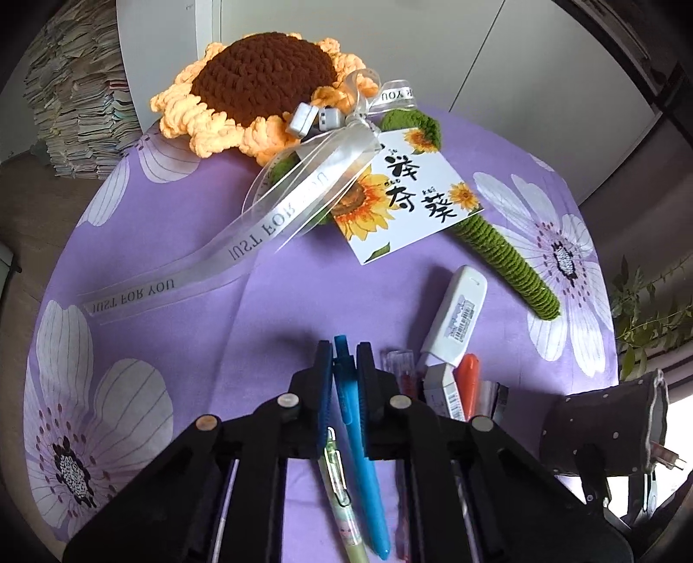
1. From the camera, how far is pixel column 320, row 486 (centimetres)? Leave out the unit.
10.8
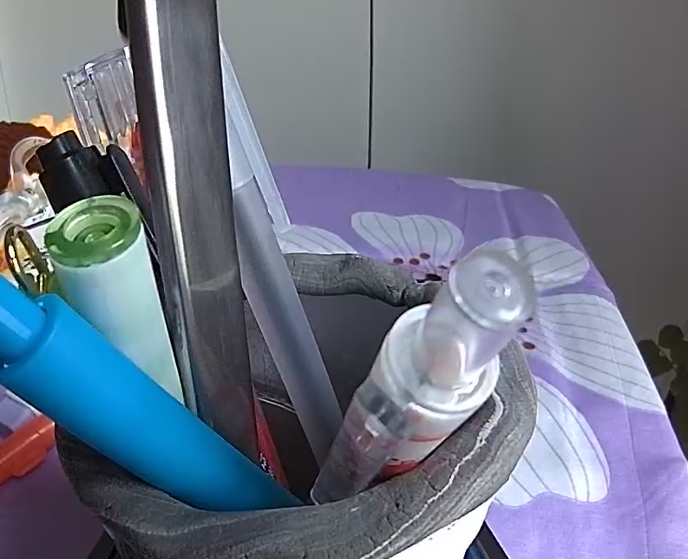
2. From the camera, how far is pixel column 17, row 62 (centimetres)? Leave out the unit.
62.0
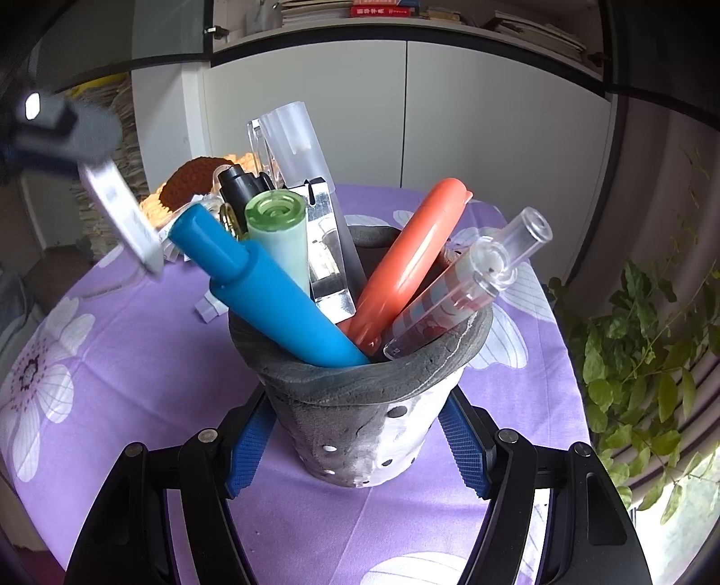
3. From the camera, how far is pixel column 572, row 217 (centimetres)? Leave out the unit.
54.2
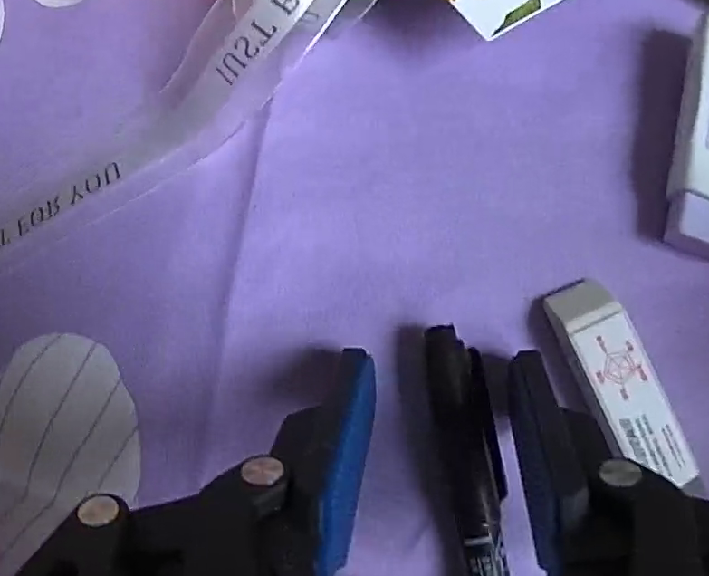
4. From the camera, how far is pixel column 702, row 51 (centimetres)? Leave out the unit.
12.4
